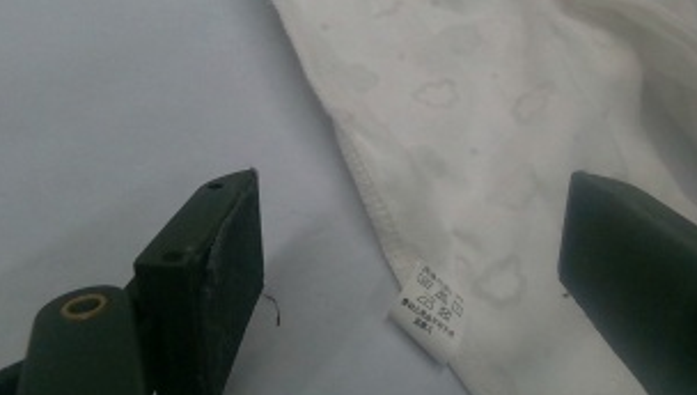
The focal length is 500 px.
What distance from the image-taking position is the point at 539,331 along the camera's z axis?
0.14 m

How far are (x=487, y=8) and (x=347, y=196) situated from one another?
0.11 m

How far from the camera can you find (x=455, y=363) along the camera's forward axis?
13.1 centimetres

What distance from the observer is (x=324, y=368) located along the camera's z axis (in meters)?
0.12

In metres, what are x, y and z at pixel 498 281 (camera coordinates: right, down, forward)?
(0.044, 0.024, 0.143)

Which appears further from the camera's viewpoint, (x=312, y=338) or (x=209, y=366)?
(x=312, y=338)

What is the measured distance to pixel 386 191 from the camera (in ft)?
0.47

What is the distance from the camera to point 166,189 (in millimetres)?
134

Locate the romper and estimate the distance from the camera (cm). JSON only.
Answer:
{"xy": [519, 74], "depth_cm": 18.5}

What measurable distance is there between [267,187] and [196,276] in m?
0.08

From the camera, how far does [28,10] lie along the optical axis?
147 millimetres

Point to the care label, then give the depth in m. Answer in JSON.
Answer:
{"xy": [427, 311], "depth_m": 0.131}

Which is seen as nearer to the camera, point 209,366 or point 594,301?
point 209,366

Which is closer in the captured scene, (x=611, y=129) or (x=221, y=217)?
(x=221, y=217)

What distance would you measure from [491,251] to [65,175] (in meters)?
0.12

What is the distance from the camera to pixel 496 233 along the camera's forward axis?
149 millimetres

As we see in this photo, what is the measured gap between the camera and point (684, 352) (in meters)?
0.07

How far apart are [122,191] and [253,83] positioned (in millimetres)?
52

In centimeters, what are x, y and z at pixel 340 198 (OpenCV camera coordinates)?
(-0.2, 0.0, 14.7)
